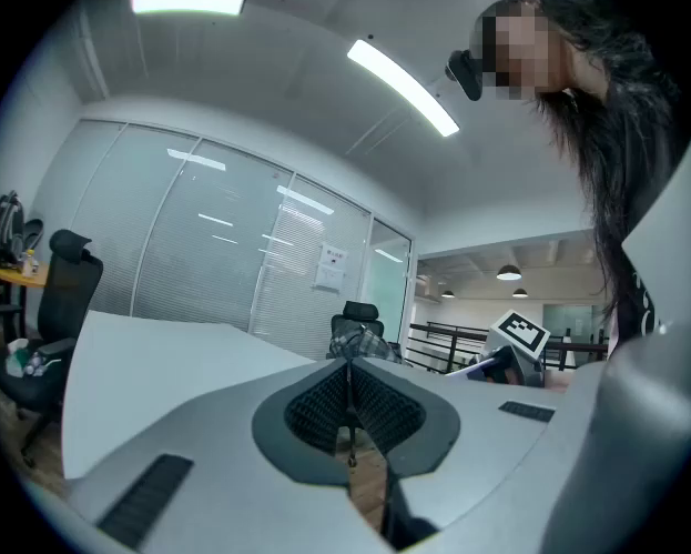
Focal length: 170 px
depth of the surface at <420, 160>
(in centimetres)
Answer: about 235 cm
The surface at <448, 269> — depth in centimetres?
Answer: about 415 cm
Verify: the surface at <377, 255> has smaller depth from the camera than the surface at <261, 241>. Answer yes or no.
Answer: no
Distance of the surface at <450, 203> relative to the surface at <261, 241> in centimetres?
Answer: about 283 cm
